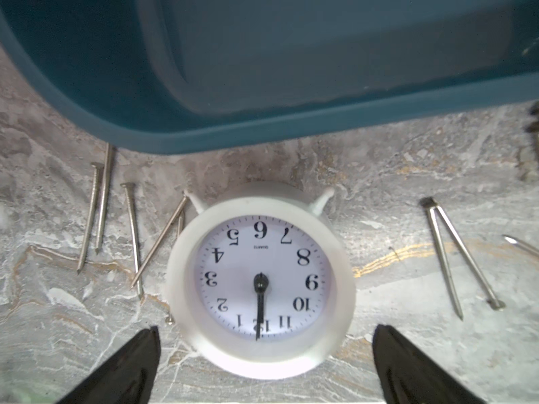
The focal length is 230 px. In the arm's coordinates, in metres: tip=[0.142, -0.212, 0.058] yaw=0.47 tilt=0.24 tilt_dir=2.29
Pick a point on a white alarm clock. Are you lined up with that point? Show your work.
White alarm clock: at (261, 285)
Where the gripper would land: (269, 309)
Offset right in the image ≈ -0.004 m
Offset up in the image ≈ 0.012 m
Image right, in the arm's axes = (cos(yaw), sin(yaw)) = (cos(0.47), sin(0.47)) = (0.892, 0.453)
Image up, in the arm's axes = (-sin(yaw), cos(yaw)) = (-0.453, 0.892)
Move = offset right × image right + offset up × image up = -0.004 × (0.892, 0.453) + 0.012 × (-0.453, 0.892) = (-0.009, 0.009) m
New position = tip + move = (0.142, -0.212) + (-0.009, 0.009) = (0.133, -0.203) m
Distance to move = √((-0.009)² + 0.009²) = 0.013 m
Lined up (within 0.02 m)? 0.013 < 0.02, so yes
